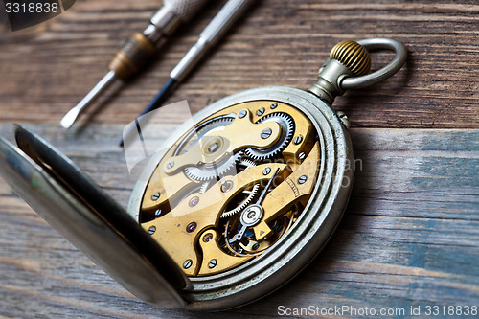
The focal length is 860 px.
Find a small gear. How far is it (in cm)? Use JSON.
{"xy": [245, 192], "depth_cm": 16.1}
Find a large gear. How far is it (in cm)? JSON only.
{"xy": [195, 137], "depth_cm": 17.5}
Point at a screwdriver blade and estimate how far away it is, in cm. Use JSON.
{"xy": [88, 100], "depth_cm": 20.6}
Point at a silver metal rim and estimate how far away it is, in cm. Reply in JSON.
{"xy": [301, 231], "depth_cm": 15.1}
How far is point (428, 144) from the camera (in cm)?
16.2
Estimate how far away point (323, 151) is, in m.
0.158
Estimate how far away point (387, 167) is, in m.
0.162
